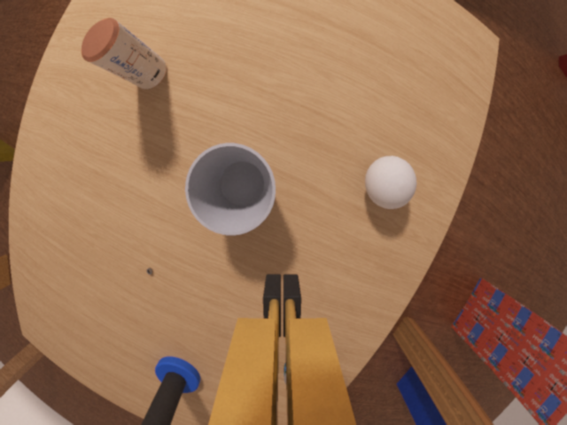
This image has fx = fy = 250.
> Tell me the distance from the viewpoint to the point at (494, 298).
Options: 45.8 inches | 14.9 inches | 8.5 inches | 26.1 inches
45.8 inches
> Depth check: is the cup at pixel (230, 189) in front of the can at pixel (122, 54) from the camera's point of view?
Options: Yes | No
No
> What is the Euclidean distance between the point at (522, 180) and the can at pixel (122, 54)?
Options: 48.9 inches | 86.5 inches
86.5 inches
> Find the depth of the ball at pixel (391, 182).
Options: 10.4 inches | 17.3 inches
10.4 inches
